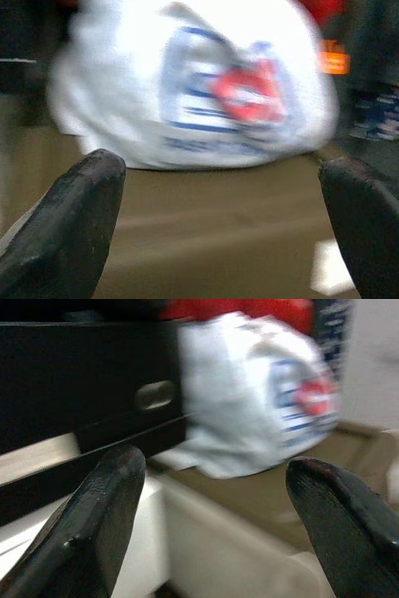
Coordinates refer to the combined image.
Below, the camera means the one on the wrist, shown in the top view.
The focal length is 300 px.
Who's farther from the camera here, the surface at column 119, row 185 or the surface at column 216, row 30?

the surface at column 216, row 30

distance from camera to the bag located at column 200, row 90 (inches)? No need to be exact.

~12 inches

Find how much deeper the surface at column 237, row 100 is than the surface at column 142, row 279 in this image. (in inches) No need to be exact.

~3 inches

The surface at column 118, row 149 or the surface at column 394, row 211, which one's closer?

the surface at column 394, row 211

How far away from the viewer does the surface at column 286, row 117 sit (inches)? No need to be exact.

~13 inches

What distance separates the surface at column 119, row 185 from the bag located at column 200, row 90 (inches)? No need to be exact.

~9 inches

